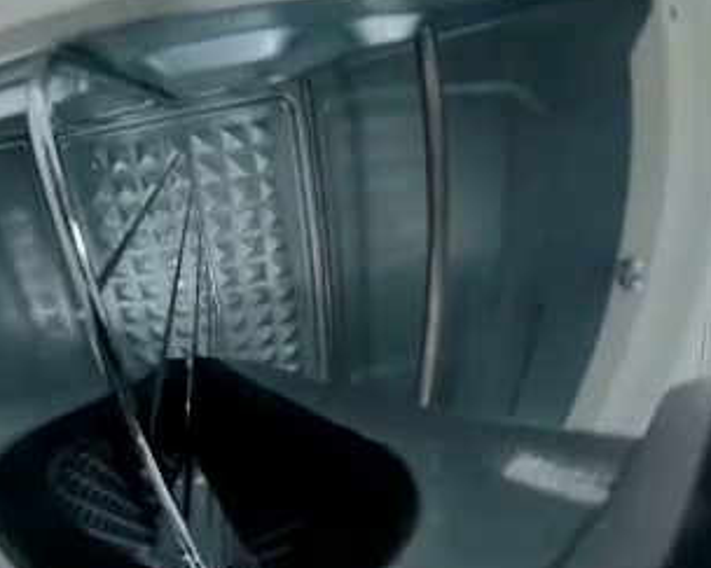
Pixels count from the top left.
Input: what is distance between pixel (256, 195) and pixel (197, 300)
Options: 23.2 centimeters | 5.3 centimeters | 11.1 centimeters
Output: 11.1 centimeters
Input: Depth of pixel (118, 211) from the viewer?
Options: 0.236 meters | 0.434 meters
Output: 0.236 meters
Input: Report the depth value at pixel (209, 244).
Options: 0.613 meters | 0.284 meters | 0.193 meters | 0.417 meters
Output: 0.284 meters
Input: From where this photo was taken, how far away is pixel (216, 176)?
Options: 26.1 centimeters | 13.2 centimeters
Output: 26.1 centimeters
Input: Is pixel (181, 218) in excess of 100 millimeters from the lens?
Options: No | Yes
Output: Yes
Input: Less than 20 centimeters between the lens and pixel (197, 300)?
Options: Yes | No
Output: No
